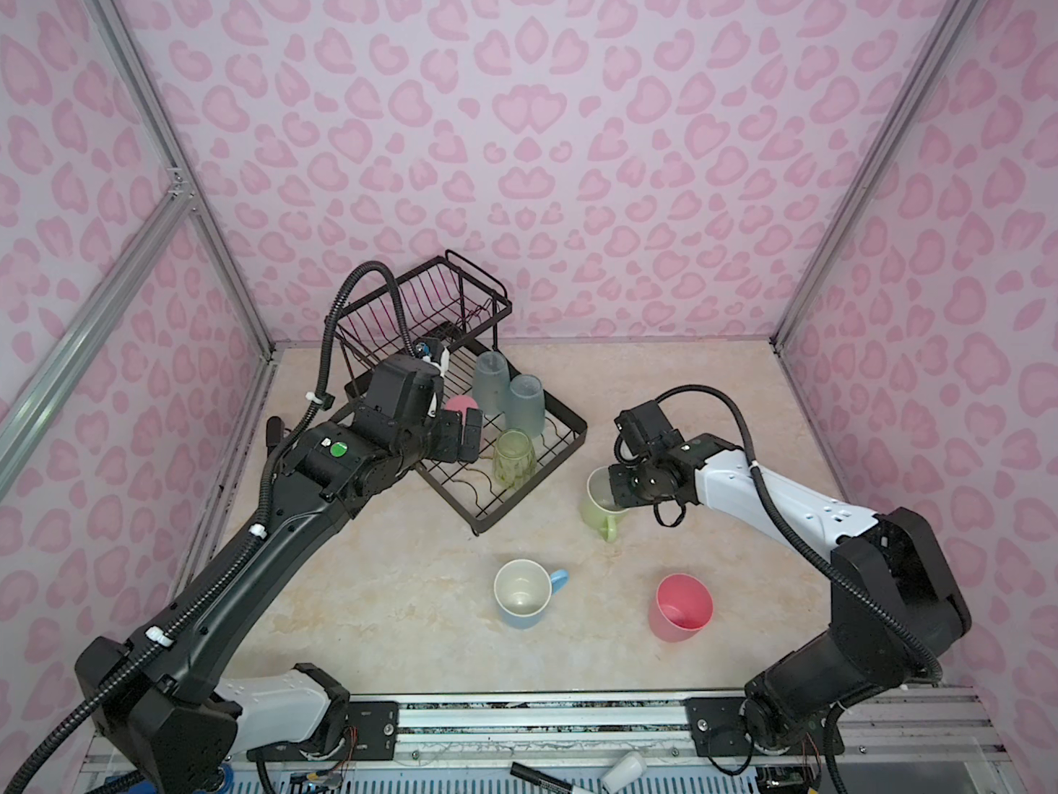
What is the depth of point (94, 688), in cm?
38.6
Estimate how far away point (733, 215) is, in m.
1.034
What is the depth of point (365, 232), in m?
1.051
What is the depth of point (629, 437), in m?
0.741
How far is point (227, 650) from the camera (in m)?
0.425
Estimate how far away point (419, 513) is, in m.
0.967
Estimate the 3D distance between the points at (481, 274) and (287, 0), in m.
0.486
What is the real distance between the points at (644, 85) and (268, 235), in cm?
72.6
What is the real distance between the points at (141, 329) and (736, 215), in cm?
106.7
